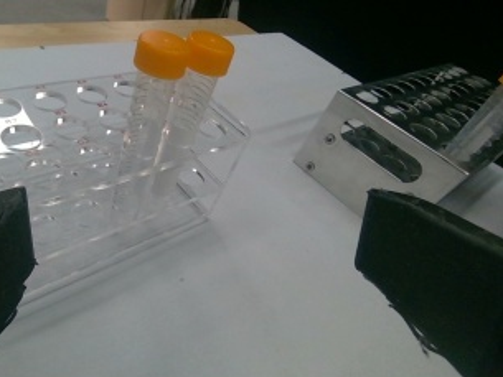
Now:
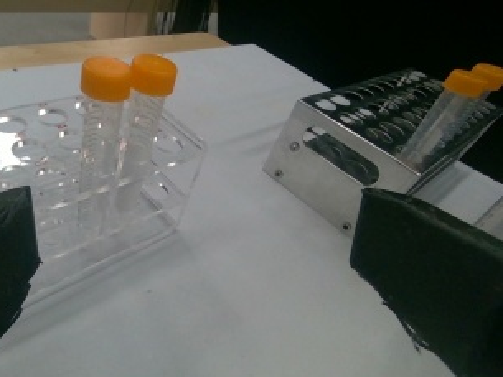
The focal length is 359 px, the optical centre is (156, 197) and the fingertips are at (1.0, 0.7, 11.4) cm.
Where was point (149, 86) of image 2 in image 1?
[204, 65]
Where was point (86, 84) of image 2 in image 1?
[141, 60]
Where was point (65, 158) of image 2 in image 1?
[106, 138]
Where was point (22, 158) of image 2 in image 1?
[63, 136]
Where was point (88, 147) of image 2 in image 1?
[131, 127]
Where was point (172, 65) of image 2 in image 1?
[228, 43]
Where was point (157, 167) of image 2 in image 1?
[200, 152]
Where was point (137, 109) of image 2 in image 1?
[185, 90]
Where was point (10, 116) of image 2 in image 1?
[49, 91]
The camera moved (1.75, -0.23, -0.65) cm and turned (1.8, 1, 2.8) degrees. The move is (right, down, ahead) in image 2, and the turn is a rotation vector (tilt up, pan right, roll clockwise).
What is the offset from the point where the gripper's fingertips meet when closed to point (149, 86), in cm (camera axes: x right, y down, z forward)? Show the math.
Match in image 1: (204, 65)
Lens distortion: small
Corrected for the turn = (204, 65) rotated by (-1.8, -1, -2.8) degrees = (191, 76)
Parallax in x = 191 − 149 = 42 px
Pixels from centre = 191 − 156 = 35 px
Depth = (focal length × move right − pixels from centre × move ahead) ÷ parallax = (359 × 1.75 − 35 × (-0.65)) ÷ 42 = (628.25 − (-22.75)) ÷ 42 = 651 ÷ 42 = 15.5 cm
Right of the camera = (x − centre x) × depth ÷ focal length = (149 − 156) × 15.5 ÷ 359 = -0.3 cm
Down from the camera = (y − centre y) × depth ÷ focal length = (86 − 197) × 15.5 ÷ 359 = -4.8 cm
From the fingertips = (right, down, depth) − fingertips = (-0.3, -4.8, 15.5) − (1.0, 0.7, 11.4) = (-1.3, -5.5, 4.1) cm
If I closed now, would that point be between the fingertips? no
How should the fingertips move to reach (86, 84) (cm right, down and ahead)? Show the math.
Match in image 1: (141, 60)
Lens distortion: small
Corrected for the turn = (141, 60) rotated by (-1.8, -1, -2.8) degrees = (129, 74)
Parallax in x = 129 − 86 = 43 px
Pixels from centre = 129 − 156 = -27 px
Depth = (focal length × move right − pixels from centre × move ahead) ÷ parallax = (359 × 1.75 − (-27) × (-0.65)) ÷ 43 = (628.25 − 17.55) ÷ 43 = 610.7 ÷ 43 = 14.2 cm
Right of the camera = (x − centre x) × depth ÷ focal length = (86 − 156) × 14.2 ÷ 359 = -2.8 cm
Down from the camera = (y − centre y) × depth ÷ focal length = (84 − 197) × 14.2 ÷ 359 = -4.5 cm
From the fingertips = (right, down, depth) − fingertips = (-2.8, -4.5, 14.2) − (1.0, 0.7, 11.4) = (-3.8, -5.2, 2.8) cm
If I closed now, would that point be between the fingertips? no
